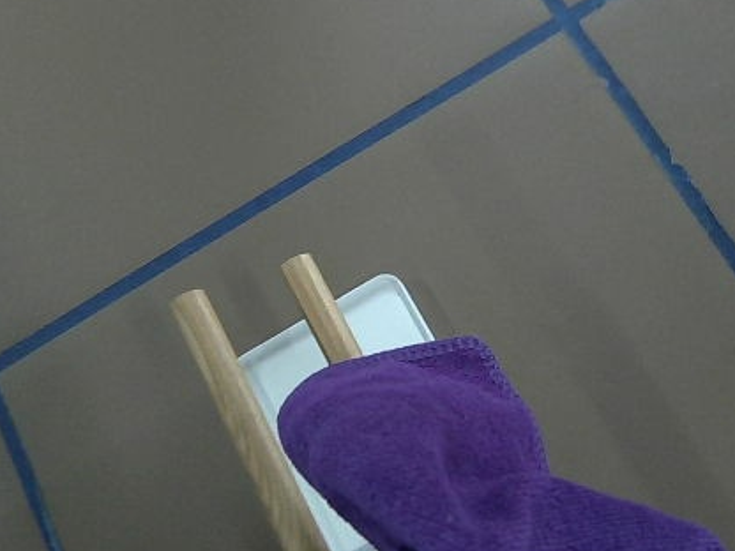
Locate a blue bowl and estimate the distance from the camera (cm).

No blue bowl in view, so I can't say.

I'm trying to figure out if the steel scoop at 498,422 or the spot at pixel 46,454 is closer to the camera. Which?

I can't tell, because I don't see any steel scoop.

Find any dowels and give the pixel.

241,398

